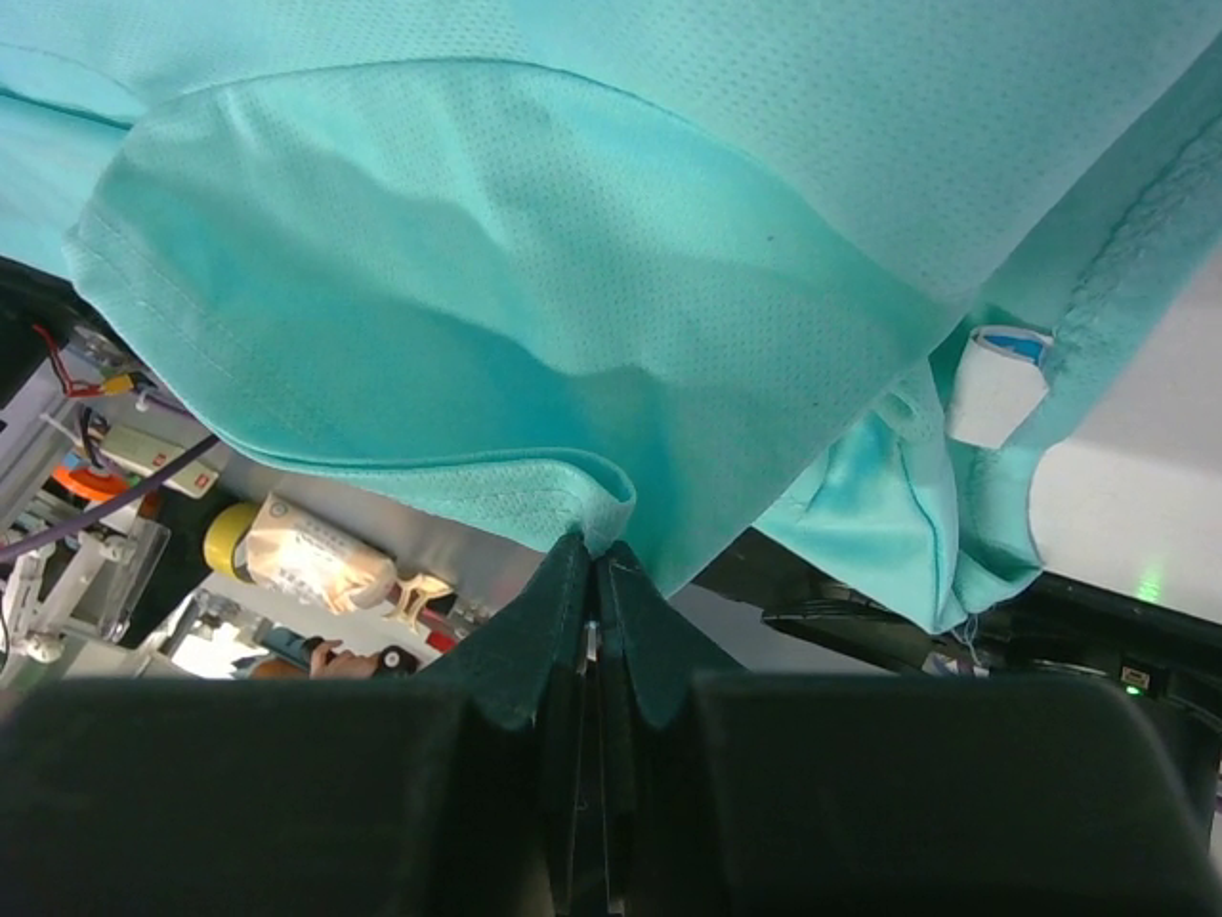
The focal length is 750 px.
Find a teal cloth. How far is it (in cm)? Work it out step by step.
Location: (527, 268)
Opposite edges: (105, 315), (1156, 315)
Span in the image = 1156 − 105 = 1051 px
Real span ≈ 21.8 cm
Distance from the camera = focal length × real span / span in the image = 750 × 21.8 / 1051 = 15.6 cm
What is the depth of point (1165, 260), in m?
0.108
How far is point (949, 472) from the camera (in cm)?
15.8
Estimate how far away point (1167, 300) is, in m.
0.113
